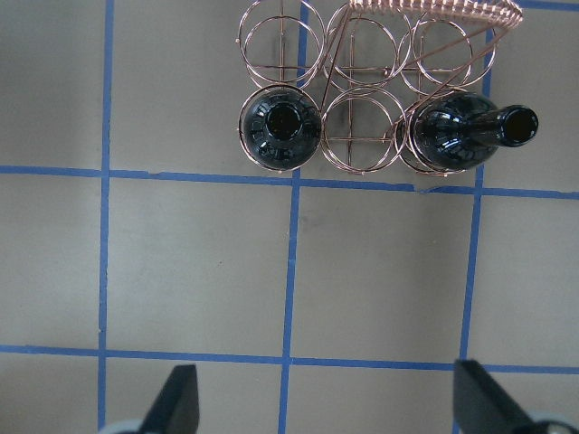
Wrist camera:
Question: Tell me if the basket seen at (363, 91) is further right than the fingers.
(A) Yes
(B) No
Answer: A

Question: Distance from the jaw tips to the basket seen at (363, 91) along the approach axis?
(A) 72 cm
(B) 39 cm
Answer: B

Question: How far should the fingers shift up or down, in the wrist frame, to be in line with the basket seen at (363, 91)?
(A) up: 18 cm
(B) down: 18 cm
Answer: A

